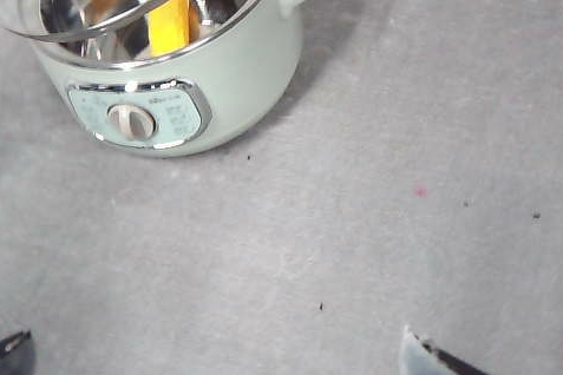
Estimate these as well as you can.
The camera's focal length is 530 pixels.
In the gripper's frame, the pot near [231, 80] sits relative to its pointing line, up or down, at 39 mm up.
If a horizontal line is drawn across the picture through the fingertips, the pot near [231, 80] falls above it.
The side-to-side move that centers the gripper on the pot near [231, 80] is 3 mm to the right.
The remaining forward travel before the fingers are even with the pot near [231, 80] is 341 mm.
